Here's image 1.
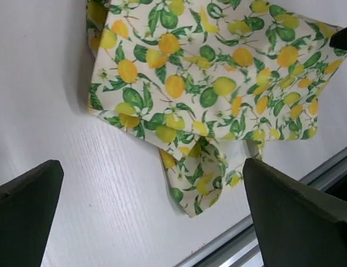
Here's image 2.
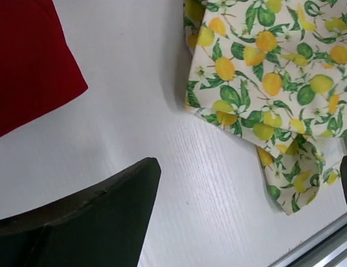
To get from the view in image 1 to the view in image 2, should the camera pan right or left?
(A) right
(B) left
(B) left
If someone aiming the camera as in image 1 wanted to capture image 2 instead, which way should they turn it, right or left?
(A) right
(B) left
(B) left
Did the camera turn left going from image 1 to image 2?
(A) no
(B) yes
(B) yes
